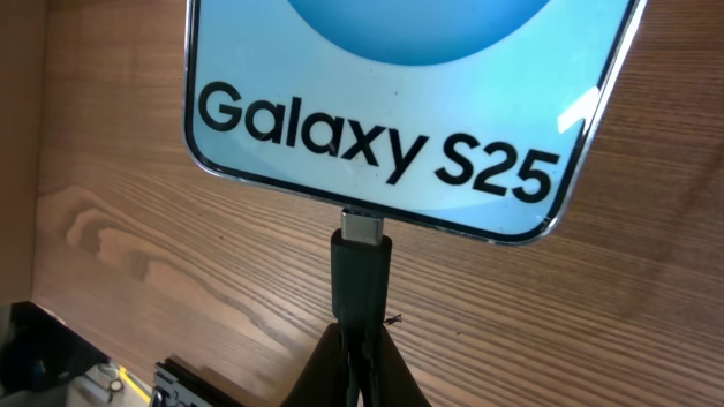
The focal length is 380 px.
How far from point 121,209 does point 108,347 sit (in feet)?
0.70

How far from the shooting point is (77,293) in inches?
23.15

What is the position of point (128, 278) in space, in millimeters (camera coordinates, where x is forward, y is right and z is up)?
(522, -331, -106)

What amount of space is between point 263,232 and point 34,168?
523mm

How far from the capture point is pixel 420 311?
32.2 centimetres

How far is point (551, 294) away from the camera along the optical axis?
275mm

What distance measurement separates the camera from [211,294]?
44.3cm

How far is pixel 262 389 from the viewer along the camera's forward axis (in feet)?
1.34

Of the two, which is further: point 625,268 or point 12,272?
point 12,272

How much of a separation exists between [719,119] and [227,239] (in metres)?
0.43

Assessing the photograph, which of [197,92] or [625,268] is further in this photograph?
[625,268]

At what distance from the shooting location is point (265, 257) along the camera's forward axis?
40.2 centimetres

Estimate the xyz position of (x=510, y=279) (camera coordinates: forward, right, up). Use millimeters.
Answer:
(288, 114, -58)

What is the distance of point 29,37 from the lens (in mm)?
591

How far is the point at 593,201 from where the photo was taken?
0.858ft

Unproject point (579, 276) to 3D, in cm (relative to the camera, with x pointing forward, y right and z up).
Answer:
(26.6, 15.4, -5.2)

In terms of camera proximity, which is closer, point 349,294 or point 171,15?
point 349,294

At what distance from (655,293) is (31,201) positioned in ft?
2.85

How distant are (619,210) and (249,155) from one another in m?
0.27

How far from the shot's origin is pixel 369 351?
0.08 metres

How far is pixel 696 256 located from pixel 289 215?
32.2 cm

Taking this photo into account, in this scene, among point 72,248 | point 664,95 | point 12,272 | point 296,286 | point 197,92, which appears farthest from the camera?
point 12,272

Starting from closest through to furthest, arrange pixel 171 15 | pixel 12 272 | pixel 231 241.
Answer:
pixel 231 241, pixel 171 15, pixel 12 272
